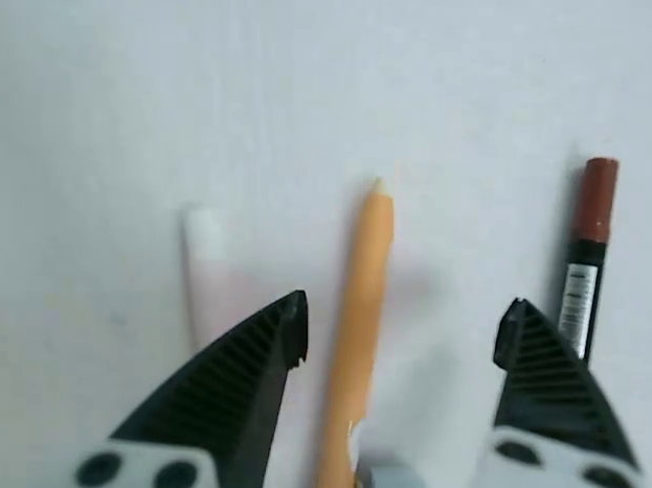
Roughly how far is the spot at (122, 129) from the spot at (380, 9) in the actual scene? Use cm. 9.0 centimetres.
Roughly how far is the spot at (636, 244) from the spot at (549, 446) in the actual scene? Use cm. 10.5 centimetres.
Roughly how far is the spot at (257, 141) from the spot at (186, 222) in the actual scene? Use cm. 3.4 centimetres.
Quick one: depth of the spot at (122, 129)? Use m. 0.147 metres.
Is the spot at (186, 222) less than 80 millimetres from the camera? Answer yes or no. No.
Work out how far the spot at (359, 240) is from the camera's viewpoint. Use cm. 14.9 centimetres.
